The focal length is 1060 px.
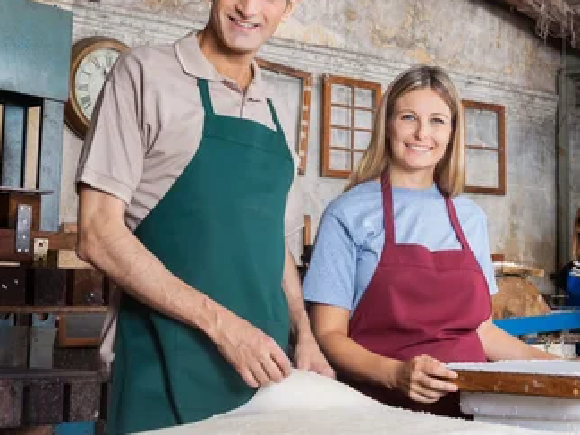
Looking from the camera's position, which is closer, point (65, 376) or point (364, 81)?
point (65, 376)

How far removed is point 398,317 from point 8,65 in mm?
2490

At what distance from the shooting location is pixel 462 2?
9.74 m

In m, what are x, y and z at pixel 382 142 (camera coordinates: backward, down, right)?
(-2.56, -0.18, 0.22)

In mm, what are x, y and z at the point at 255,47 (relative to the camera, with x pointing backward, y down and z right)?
(-2236, -360, -74)

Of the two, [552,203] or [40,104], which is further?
[552,203]

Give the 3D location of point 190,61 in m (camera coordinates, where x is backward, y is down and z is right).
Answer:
(-2.20, -0.32, -0.21)

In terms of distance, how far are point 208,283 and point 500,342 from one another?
785 mm

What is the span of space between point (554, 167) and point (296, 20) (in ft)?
12.0

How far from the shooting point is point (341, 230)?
7.89 feet

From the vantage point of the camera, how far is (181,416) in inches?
80.5

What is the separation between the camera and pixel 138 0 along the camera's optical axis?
7249 millimetres

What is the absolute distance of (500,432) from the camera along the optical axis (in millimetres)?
1173

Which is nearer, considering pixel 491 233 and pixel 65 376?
pixel 65 376

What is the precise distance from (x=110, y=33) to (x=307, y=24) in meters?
1.84

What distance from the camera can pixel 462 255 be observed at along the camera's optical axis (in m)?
2.41

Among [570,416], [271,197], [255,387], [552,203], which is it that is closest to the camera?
[570,416]

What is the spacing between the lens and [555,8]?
968 cm

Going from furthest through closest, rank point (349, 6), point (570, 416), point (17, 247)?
point (349, 6) → point (17, 247) → point (570, 416)

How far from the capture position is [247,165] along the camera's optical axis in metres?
2.19

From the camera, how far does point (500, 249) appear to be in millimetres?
9802

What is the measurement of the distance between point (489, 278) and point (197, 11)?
17.7 feet

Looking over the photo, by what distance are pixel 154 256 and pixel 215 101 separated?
38 centimetres
